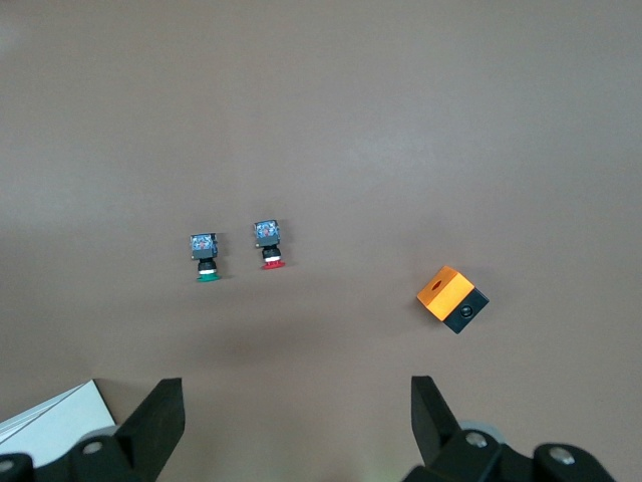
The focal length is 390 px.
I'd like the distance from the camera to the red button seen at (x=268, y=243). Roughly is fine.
approx. 63cm
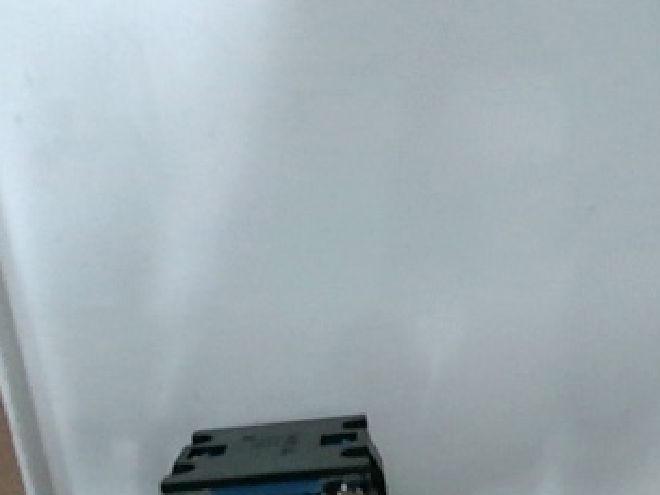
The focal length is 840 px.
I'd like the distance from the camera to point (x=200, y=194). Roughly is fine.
approx. 21cm
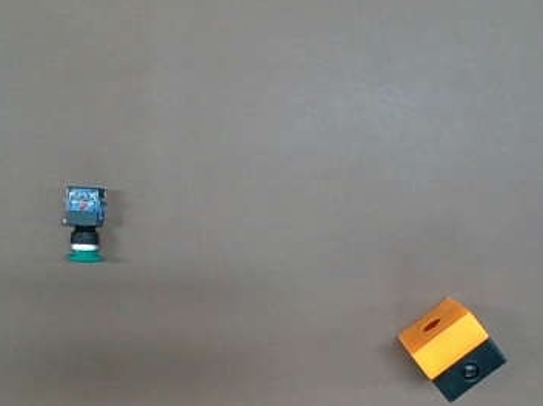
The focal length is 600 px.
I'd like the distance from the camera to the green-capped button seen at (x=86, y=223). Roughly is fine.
approx. 62cm
